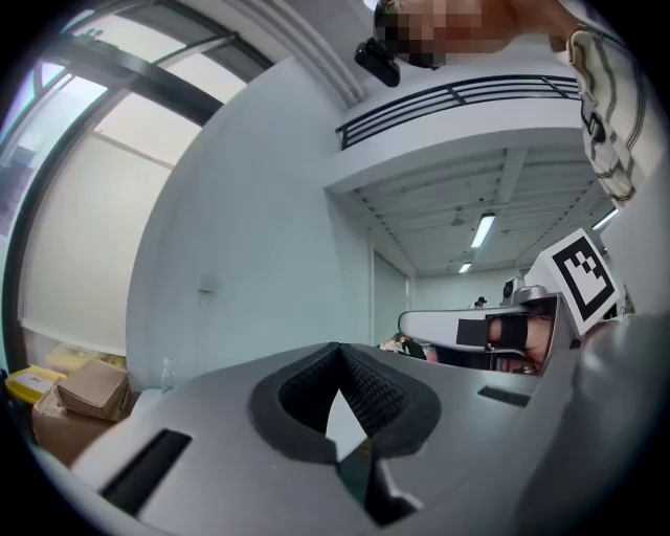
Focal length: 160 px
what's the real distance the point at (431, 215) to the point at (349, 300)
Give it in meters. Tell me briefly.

Just about 1.86 m.

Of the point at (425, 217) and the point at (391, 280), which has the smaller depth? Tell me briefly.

I'd say the point at (425, 217).

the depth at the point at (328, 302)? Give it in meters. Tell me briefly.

Its depth is about 1.43 m.

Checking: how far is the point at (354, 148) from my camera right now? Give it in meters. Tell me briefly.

The depth is 1.39 m.

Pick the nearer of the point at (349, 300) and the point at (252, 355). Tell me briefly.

The point at (252, 355) sits closer.

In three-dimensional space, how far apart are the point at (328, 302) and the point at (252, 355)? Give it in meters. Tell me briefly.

I get 0.78 m.

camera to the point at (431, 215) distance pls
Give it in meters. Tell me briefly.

It's about 2.18 m away.

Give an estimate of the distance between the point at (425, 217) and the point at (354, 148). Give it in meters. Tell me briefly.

The distance is about 1.58 m.

